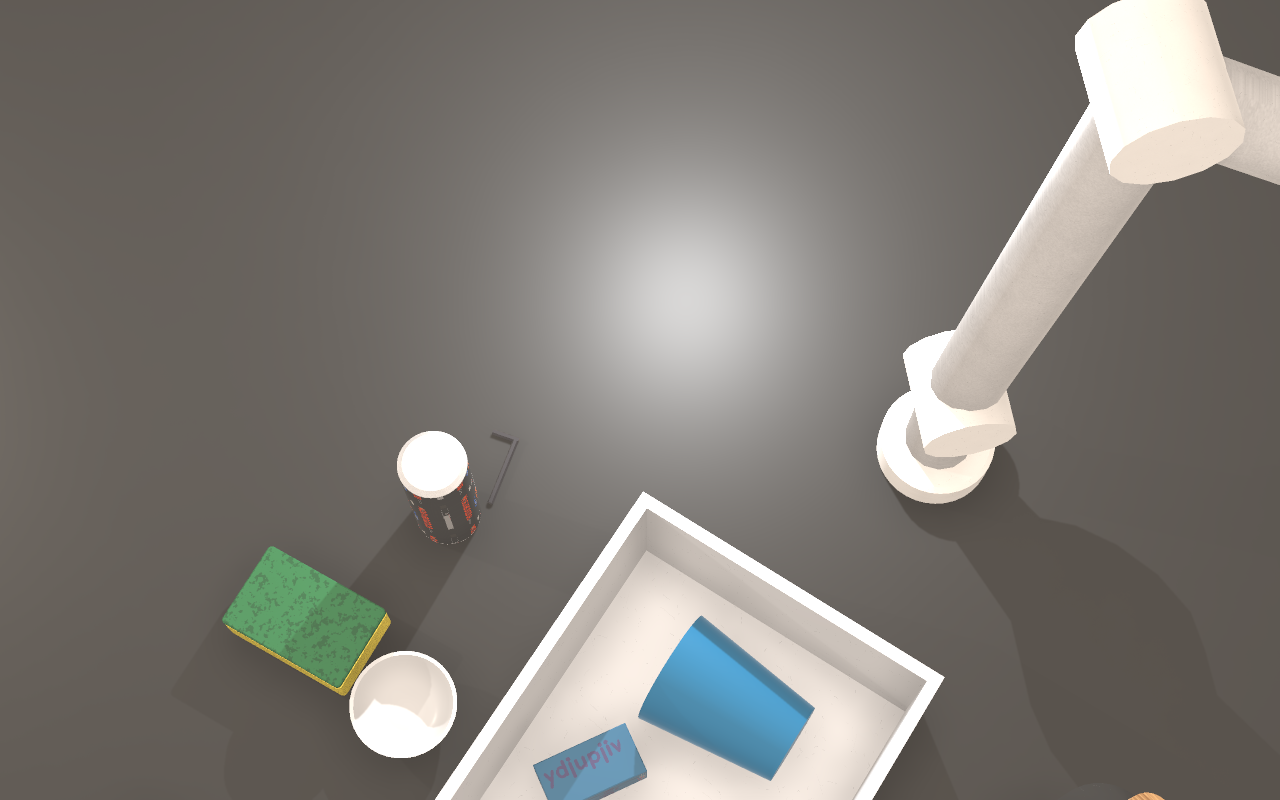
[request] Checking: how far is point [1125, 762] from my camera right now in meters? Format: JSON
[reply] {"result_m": 1.41}
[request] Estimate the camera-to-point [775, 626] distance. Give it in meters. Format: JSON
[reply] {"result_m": 1.43}
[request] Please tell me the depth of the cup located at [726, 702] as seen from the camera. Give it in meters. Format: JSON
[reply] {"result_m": 1.34}
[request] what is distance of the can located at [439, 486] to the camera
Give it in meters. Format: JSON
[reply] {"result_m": 1.35}
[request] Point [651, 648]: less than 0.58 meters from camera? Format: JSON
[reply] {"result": false}
